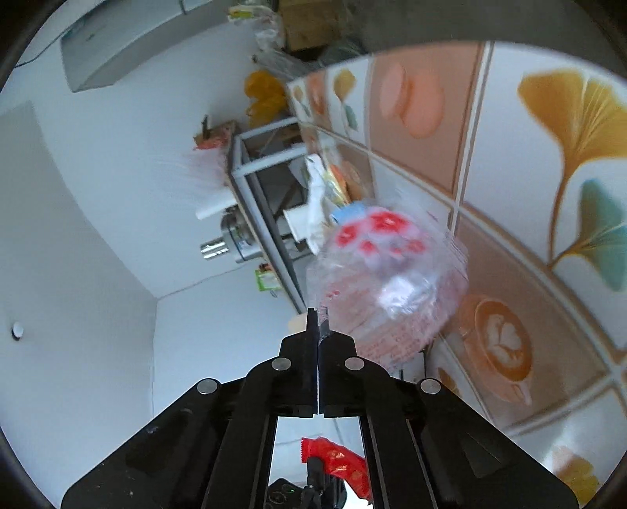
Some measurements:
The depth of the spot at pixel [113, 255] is 2.02 m.
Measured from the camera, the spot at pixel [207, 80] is 1.38 m away.
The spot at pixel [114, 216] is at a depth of 1.83 m.
